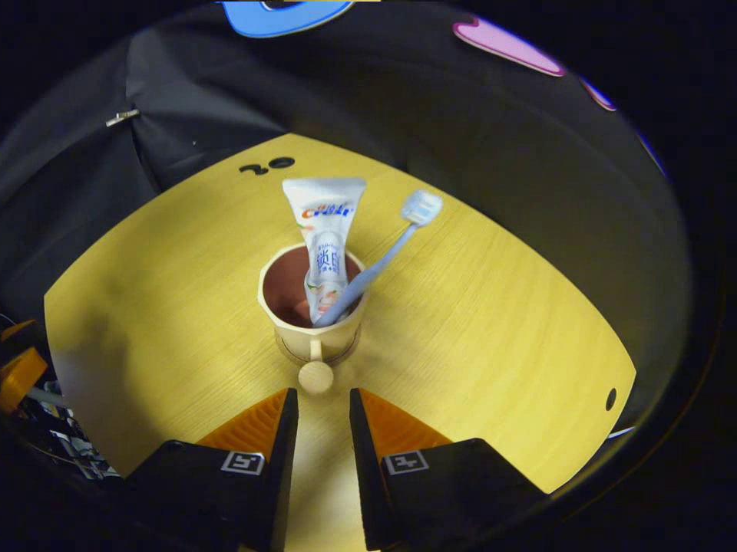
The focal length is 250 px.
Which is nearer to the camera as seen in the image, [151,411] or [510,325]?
[151,411]

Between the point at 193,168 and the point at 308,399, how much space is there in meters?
0.83

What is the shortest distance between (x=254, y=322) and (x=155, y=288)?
0.17m

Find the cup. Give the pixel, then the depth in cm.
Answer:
[292,300], 23.8 cm

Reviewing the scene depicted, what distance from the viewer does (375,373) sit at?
9.15 inches

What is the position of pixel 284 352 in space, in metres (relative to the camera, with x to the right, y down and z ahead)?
(-0.084, 0.090, 0.232)

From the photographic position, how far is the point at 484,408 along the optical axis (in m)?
0.22

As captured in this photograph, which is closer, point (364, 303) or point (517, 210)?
point (364, 303)

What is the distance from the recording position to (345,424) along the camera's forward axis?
199mm

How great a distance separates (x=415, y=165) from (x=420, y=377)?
378mm

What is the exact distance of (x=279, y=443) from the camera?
2.92 inches

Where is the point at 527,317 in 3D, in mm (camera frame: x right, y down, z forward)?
(231, 63, 293)

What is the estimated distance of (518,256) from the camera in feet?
1.16

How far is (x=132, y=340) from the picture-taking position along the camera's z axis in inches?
7.77

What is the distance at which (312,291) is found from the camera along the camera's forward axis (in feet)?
0.57

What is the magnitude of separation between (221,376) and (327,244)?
0.20 meters

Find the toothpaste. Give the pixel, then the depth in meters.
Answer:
[325,237], 0.160 meters

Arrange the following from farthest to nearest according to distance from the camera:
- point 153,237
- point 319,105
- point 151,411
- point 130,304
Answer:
point 319,105
point 153,237
point 130,304
point 151,411

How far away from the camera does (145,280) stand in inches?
9.75
